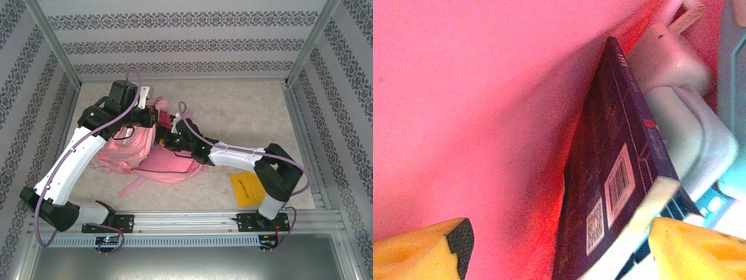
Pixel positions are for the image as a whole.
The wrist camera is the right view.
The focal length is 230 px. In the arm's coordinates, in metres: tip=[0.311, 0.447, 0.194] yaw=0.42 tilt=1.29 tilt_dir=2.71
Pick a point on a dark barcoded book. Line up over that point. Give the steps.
Dark barcoded book: pixel (606, 175)
Spot straight below the gripper: (613, 228)
Offset right in the image: about -0.012 m
Offset up in the image: about 0.026 m
Image right, in the arm's axes = (cos(yaw), sin(yaw)) = (cos(0.42), sin(0.42)) = (0.913, 0.408)
Image up, in the arm's axes = (-sin(yaw), cos(yaw)) = (-0.408, 0.913)
Move = offset right * image right + offset up * image up = -0.012 * (0.913, 0.408) + 0.026 * (-0.408, 0.913) = (-0.022, 0.019) m
Goal = tip + move = (0.311, 0.447) + (-0.022, 0.019) = (0.289, 0.466) m
Length of the move = sqrt((-0.022)^2 + 0.019^2) = 0.029 m
Lined up already (within 0.02 m)? 0.029 >= 0.02, so no
